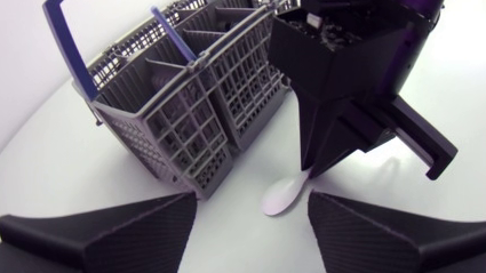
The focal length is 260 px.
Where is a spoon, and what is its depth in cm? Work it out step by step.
Pixel: (285, 192)
Endpoints: (263, 213), (307, 169)
Size in the image = √((307 − 263)² + (213 − 169)²) = 62 px
Actual size ≈ 5.5 cm
Distance = focal length × actual size / size in the image = 260 × 5.5 / 62 = 23.1 cm
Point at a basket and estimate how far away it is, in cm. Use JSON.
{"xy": [189, 85], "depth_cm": 16.9}
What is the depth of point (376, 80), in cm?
12.8
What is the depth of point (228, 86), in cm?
20.6
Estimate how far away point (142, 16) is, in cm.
67.5
